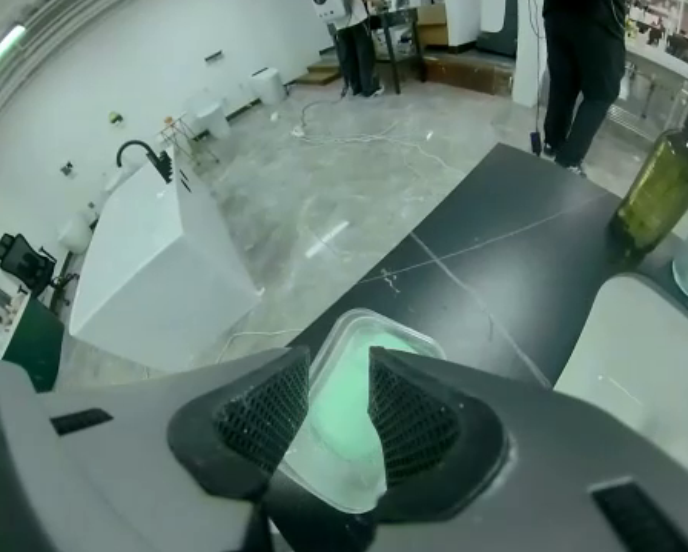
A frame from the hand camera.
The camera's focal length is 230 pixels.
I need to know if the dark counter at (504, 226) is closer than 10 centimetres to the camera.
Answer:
no
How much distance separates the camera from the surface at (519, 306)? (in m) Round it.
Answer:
0.19 metres
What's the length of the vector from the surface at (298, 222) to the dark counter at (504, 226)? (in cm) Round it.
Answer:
129 centimetres
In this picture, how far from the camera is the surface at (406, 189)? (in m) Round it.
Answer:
1.30 metres
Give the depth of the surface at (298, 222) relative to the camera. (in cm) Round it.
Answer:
140 centimetres
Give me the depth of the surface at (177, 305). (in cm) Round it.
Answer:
86 centimetres
